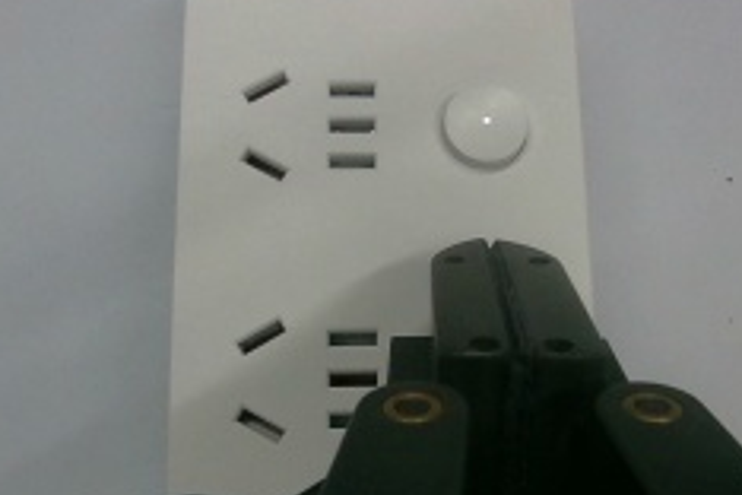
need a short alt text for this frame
A dark robot gripper over a white power strip with slotted sockets and a round button.

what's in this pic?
A wrist-camera style view shows a dark gripper in front of a white panel with several socket slots and a round white button, on a plain pale surface.

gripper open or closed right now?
The gripper looks closed, with its two fingers pressed together.

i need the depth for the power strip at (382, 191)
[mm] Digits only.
113

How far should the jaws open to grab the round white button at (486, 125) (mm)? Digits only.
14

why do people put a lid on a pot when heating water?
The lid traps heat and steam, so the water boils sooner and uses less energy.

